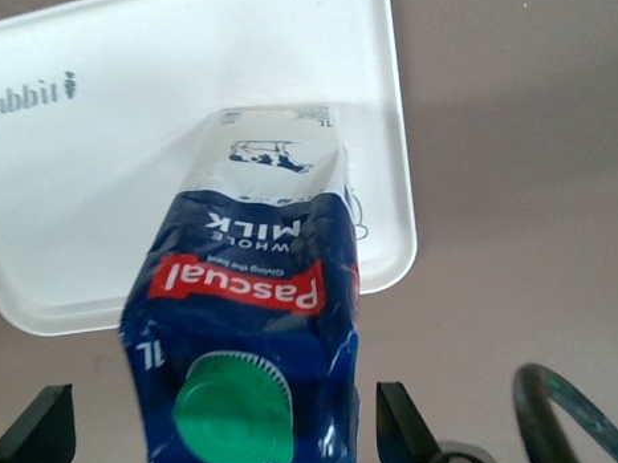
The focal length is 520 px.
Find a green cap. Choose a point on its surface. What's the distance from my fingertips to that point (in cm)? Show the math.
Where the fingertips would meet: pixel (225, 392), depth ≈ 16.4 cm
Green cap: pixel (234, 401), depth ≈ 13.2 cm
Forward = object depth − fingertip depth = 13.2 − 16.4 = -3.2 cm
Right of the fingertips ≈ 0.4 cm
Down from the fingertips ≈ -0.9 cm
Distance = √(forward² + right² + down²) = √((-3.2)² + 0.4² + (-0.9)²) = 3.3 cm
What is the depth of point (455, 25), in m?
0.28
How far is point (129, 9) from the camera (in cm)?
28.7
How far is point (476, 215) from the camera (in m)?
0.33
